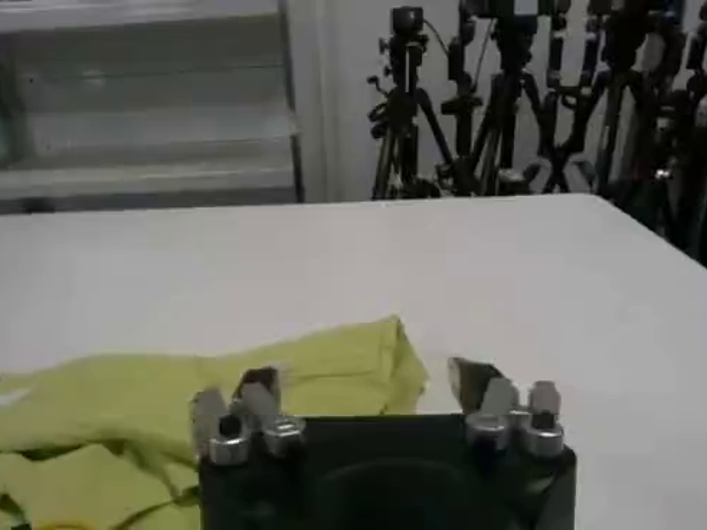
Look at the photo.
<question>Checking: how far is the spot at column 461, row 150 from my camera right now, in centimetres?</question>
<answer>120.6</answer>
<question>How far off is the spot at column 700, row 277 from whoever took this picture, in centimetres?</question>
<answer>42.2</answer>
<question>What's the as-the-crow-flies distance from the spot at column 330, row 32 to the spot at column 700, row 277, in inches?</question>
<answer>53.2</answer>
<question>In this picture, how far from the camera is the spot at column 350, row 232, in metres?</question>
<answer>0.566</answer>
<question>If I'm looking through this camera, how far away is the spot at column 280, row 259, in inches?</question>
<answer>19.9</answer>
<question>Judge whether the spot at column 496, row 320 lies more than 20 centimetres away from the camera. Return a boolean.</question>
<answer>true</answer>
